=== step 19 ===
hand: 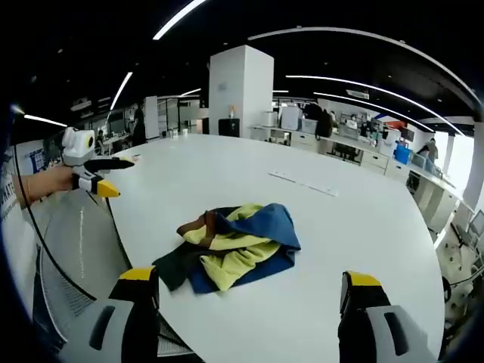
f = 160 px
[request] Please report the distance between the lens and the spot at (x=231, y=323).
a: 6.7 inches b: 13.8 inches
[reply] a
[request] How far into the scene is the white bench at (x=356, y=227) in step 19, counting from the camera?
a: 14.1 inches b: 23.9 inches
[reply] a
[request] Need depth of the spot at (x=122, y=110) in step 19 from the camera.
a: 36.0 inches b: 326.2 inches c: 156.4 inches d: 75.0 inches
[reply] c
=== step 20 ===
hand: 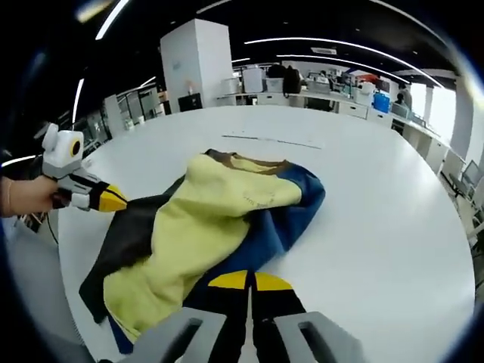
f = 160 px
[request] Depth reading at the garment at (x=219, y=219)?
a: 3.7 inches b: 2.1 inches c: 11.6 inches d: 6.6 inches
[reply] d
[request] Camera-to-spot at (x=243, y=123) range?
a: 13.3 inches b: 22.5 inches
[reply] b
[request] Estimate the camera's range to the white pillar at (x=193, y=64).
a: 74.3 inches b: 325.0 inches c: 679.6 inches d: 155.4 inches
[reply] a
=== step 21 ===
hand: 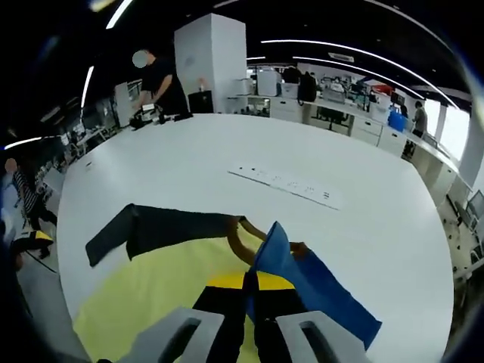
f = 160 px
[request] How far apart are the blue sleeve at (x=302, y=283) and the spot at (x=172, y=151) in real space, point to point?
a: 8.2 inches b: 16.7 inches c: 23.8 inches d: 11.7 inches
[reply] c
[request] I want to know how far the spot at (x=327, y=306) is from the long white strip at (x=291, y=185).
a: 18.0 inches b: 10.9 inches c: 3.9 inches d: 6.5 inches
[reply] b
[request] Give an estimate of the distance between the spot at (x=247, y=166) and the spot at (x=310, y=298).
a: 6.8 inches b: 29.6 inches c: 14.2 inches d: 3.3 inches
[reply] c
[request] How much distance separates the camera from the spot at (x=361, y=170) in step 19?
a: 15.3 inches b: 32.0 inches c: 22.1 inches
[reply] b
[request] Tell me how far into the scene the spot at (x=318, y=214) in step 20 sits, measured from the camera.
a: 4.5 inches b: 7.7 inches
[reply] b
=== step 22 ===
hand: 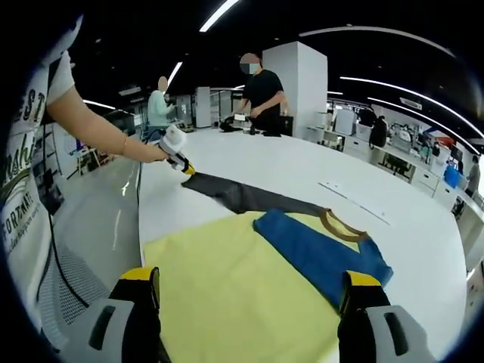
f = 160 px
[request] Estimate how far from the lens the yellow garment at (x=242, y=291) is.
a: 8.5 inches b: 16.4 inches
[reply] a
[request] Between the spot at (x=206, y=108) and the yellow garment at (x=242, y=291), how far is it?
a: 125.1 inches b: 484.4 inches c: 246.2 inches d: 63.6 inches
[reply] c
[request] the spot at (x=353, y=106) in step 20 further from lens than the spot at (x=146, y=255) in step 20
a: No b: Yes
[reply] b
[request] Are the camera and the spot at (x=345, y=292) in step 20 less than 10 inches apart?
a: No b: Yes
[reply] b
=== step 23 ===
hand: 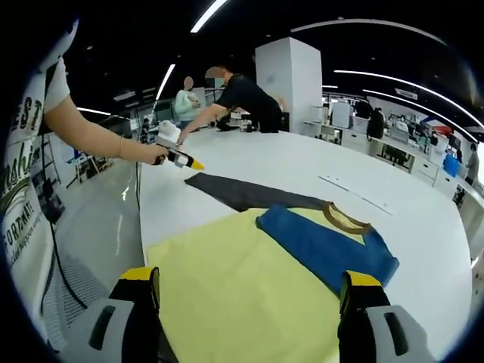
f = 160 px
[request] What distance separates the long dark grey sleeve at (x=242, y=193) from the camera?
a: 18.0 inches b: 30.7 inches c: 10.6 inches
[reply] a
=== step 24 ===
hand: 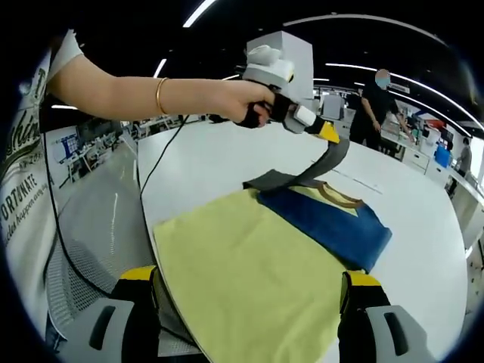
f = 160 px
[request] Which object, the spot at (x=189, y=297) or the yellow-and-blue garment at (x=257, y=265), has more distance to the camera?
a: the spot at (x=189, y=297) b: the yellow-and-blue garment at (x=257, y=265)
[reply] b
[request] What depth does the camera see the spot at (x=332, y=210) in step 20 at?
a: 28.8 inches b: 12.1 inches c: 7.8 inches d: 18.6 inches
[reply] c
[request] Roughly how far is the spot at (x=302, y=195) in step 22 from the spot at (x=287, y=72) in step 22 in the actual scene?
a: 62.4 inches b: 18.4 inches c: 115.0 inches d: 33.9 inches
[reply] c
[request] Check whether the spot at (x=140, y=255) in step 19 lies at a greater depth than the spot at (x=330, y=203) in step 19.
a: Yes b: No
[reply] b
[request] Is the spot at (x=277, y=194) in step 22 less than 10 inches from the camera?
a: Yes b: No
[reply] b
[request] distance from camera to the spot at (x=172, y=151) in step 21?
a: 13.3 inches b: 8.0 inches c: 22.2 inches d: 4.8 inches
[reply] c
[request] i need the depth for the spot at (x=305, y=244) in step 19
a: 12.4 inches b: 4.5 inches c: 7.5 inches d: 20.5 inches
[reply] a
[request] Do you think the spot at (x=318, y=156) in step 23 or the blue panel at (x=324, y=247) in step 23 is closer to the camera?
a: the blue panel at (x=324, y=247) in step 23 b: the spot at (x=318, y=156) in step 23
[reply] a
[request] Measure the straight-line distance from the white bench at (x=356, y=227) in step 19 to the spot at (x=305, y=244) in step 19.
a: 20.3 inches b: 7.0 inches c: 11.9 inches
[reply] b
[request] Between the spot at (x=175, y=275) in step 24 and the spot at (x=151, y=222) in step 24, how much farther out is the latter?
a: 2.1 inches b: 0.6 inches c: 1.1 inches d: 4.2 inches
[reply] d
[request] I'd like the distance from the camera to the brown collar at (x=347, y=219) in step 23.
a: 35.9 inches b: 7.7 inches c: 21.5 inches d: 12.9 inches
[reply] d
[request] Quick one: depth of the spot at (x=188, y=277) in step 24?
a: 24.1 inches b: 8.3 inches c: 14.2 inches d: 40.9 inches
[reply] b
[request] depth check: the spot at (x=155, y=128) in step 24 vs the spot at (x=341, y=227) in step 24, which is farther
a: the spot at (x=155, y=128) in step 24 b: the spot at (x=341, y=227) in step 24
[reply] a
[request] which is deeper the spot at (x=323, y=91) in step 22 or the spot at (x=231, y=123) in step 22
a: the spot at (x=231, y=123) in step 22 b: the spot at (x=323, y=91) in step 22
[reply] b
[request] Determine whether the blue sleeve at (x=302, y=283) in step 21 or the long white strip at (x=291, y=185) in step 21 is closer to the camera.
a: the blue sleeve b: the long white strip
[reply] a
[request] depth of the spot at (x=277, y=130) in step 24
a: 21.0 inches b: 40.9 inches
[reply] b
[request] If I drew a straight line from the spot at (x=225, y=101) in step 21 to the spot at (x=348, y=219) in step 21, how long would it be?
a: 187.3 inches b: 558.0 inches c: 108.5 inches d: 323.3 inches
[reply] c
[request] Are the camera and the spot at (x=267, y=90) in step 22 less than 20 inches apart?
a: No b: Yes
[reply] a
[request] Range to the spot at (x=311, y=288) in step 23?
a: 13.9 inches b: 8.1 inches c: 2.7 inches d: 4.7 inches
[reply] b
